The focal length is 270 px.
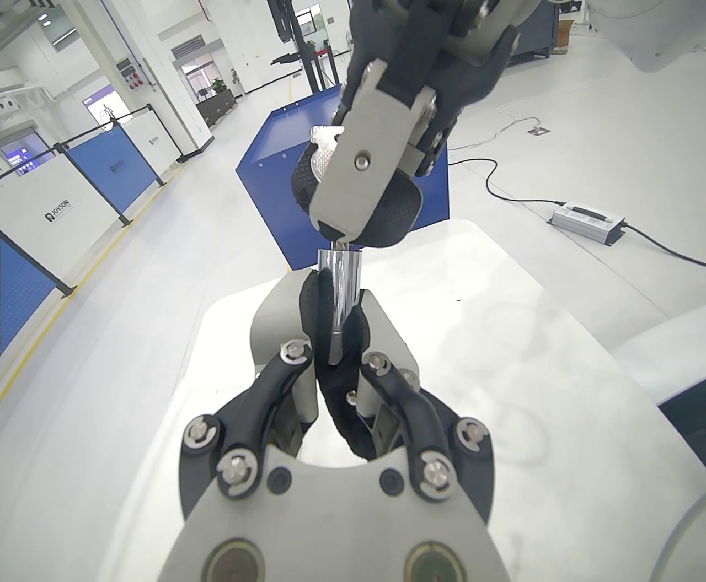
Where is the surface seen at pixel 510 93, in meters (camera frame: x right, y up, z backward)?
(1.862, 2.182, -2.681)

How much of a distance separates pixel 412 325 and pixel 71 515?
1615mm

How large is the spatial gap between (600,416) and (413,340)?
0.702ft

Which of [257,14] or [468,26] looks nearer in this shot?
[468,26]

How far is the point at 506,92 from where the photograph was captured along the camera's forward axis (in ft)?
9.00

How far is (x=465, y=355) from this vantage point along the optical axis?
0.34 metres

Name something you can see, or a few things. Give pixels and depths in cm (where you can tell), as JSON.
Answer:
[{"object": "key", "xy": [325, 149]}, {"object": "table", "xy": [497, 318], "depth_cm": 36.0}, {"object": "chrome cylinder lock", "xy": [342, 274], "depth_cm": 11.4}]

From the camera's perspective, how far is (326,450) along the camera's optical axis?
312 mm

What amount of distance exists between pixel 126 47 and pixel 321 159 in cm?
674.6

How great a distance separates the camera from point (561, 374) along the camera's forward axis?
0.29 metres

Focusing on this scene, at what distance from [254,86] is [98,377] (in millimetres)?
7119

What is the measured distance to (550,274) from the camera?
1.08 metres

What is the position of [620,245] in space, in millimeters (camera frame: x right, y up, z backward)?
(1219, 216, -1053)

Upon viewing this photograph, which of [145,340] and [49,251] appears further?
[49,251]

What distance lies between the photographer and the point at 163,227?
3.03 m

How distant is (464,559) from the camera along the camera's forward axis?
0.153ft

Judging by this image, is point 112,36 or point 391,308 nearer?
point 391,308

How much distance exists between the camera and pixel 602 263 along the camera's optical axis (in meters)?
1.03
